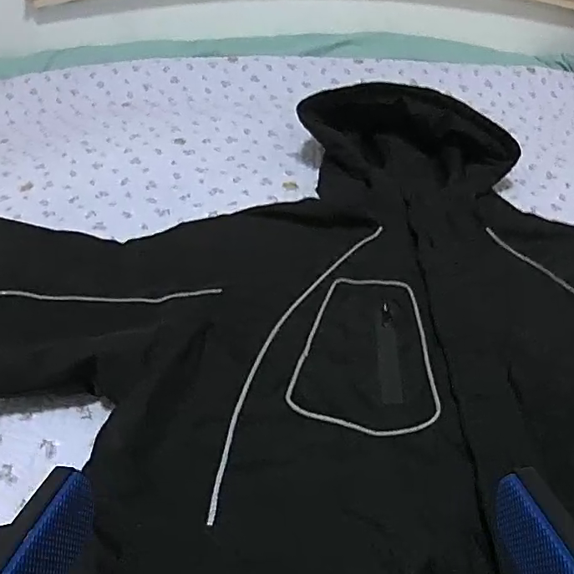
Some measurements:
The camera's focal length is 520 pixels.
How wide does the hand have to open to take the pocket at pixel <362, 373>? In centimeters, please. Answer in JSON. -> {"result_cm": 9.4}
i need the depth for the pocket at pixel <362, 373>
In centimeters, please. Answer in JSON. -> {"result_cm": 35.5}
